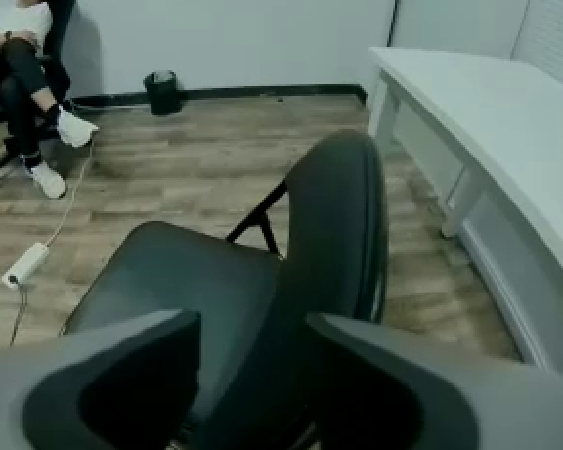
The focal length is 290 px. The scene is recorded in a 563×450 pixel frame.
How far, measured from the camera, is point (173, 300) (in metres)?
0.589

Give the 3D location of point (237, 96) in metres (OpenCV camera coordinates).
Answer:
(-0.307, -0.914, 1.957)

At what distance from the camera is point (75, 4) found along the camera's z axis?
1272 mm

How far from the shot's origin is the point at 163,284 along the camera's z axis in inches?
23.96

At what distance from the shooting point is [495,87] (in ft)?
1.802

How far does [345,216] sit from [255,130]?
157.2 centimetres

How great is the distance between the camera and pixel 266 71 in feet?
5.967

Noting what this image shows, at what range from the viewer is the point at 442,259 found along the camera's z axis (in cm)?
118.5

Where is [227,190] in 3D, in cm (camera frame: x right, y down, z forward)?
(-25.4, -15.9, 137.7)

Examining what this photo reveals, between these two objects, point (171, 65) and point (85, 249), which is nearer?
point (85, 249)

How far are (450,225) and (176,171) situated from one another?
1.327 metres

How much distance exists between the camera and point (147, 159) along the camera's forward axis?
58.63 inches

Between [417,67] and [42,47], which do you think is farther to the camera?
[42,47]

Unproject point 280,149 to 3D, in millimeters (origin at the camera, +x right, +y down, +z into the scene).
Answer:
(-1, -418, 1608)

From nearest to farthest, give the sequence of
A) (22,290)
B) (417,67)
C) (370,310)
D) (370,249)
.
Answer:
1. (370,310)
2. (370,249)
3. (417,67)
4. (22,290)

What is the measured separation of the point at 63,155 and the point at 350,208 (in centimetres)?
185.3

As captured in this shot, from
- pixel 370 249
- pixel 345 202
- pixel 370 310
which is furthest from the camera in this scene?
pixel 345 202

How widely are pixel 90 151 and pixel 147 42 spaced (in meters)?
0.817

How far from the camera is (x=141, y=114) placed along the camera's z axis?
1806 mm

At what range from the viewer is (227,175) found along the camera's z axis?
4.763 feet

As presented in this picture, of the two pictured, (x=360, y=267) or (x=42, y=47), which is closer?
(x=360, y=267)

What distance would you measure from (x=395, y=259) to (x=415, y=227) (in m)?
0.213

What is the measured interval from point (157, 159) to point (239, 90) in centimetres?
82.4
